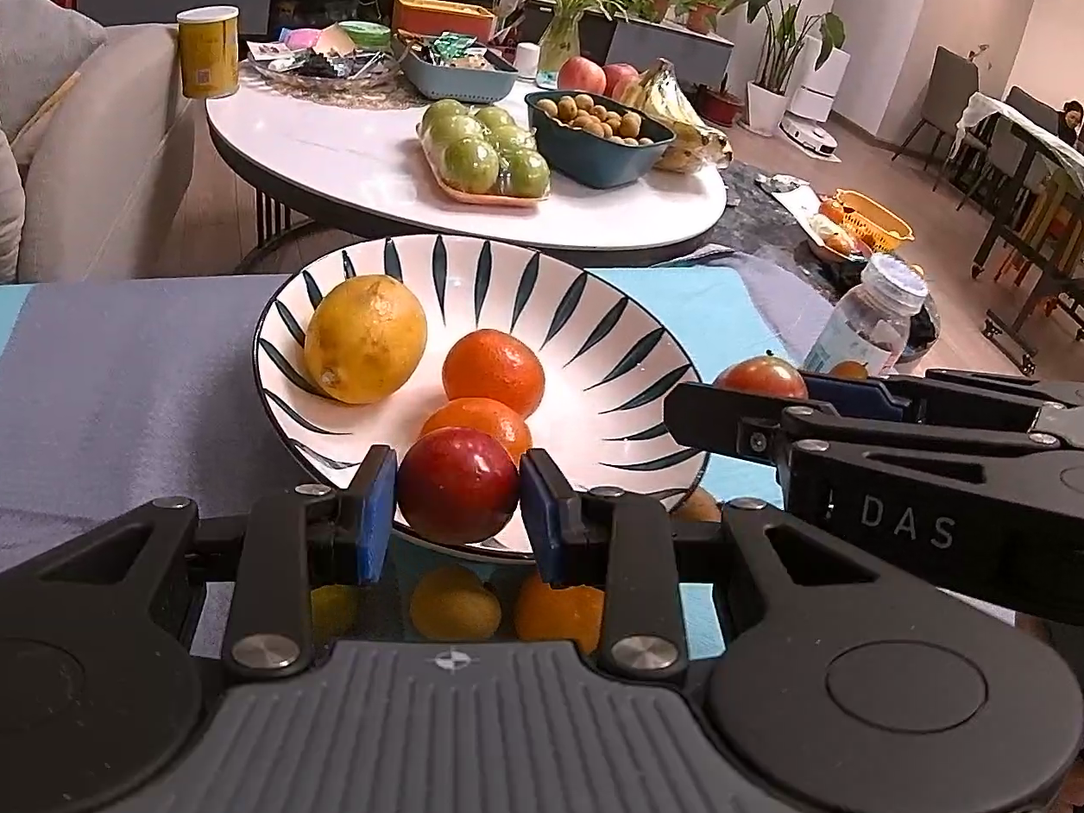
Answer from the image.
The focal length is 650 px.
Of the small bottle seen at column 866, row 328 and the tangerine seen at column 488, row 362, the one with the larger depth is the small bottle.
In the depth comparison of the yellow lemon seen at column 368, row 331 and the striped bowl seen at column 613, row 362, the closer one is the yellow lemon.
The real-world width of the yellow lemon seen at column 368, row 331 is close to 4.3 centimeters.
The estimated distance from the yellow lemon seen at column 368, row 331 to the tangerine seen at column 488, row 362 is 4.5 centimeters.
